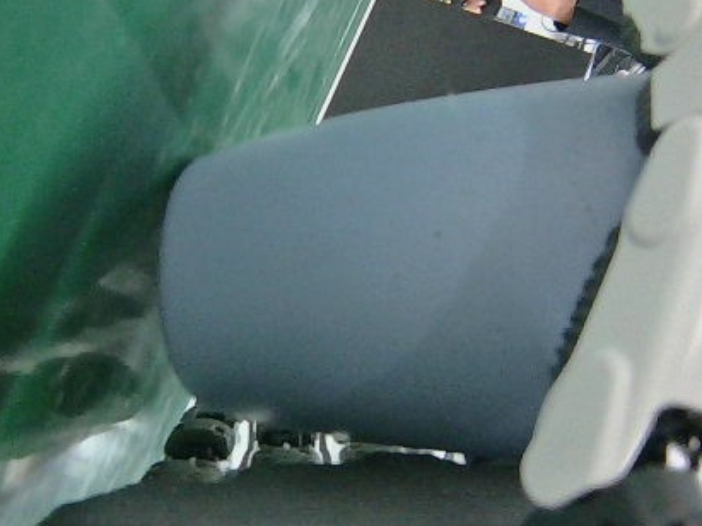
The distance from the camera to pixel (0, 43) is 0.078 meters.
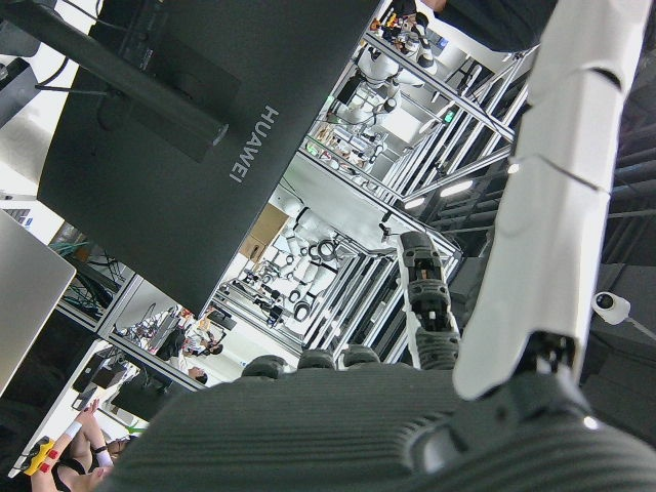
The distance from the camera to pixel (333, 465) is 0.072 meters.
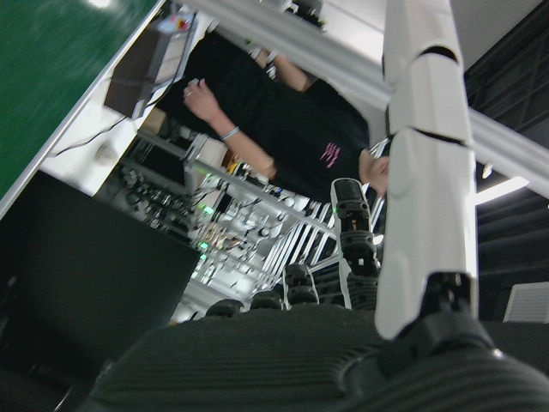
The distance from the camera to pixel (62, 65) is 0.308 meters.
